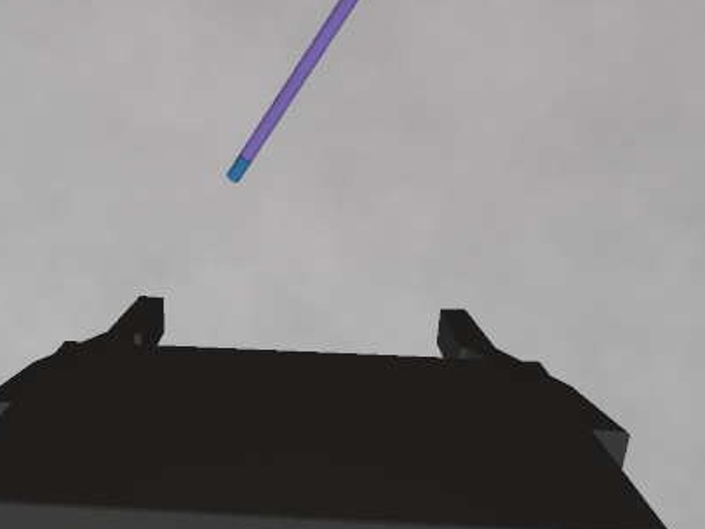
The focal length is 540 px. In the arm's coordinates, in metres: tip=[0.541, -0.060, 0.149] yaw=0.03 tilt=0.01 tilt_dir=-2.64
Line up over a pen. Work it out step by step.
Pen: pixel (308, 60)
Where the gripper would land: (306, 218)
Gap right in the picture ≈ -0.002 m
Gap up in the picture ≈ 0.083 m
Picture right, in the arm's axes = (cos(yaw), sin(yaw)) = (cos(0.03), sin(0.03)) = (1.000, 0.030)
Picture up, in the arm's axes = (-sin(yaw), cos(yaw)) = (-0.030, 1.000)
Move = gap right × picture right + gap up × picture up = -0.002 × (1.000, 0.030) + 0.083 × (-0.030, 1.000) = (-0.004, 0.083) m
New position = tip + move = (0.541, -0.060) + (-0.004, 0.083) = (0.537, 0.023) m
Length of the move = √((-0.004)² + 0.083²) = 0.083 m
Lined up to begin with (within 0.02 m)? 0.083 ≥ 0.02, so no
